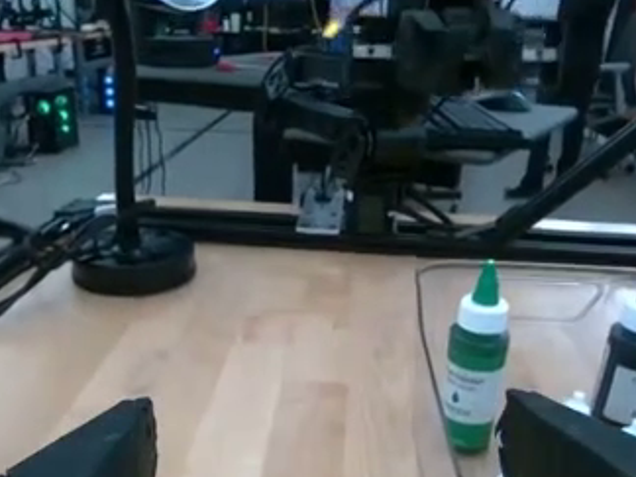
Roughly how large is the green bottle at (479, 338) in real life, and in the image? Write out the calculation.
True size ≈ 12.0 cm
Edges: (464, 451), (490, 262)
Size in the image = √((490 − 464)² + (451 − 262)²) = 191 px
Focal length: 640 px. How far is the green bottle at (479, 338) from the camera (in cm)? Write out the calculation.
Distance from the camera = focal length × true size / size in the image = 640 × 12.0 / 191 = 40.2 cm
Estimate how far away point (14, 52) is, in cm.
390.6
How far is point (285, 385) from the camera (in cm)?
48.0
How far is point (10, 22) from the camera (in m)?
4.128
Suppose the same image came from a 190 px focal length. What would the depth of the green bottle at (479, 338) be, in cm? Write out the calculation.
Distance from the camera = focal length × true size / size in the image = 190 × 12.0 / 191 = 11.9 cm
